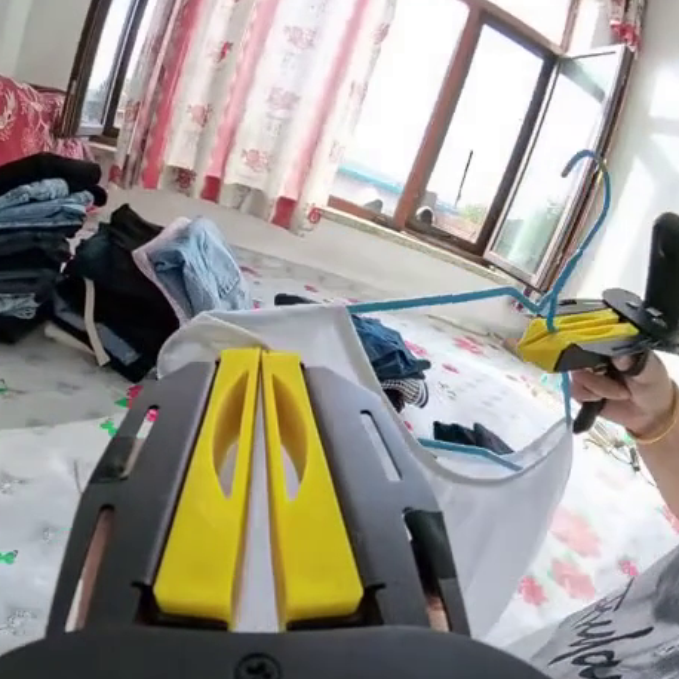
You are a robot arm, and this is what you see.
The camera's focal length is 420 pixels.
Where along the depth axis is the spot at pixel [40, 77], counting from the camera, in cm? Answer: 143.7 cm
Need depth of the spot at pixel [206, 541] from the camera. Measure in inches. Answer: 2.6 in
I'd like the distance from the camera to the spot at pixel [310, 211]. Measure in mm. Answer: 1902 mm
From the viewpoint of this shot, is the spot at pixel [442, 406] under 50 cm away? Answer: nope
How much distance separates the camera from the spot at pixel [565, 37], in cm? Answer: 207.5 cm
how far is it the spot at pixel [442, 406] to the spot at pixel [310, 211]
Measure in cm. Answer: 112.7 cm
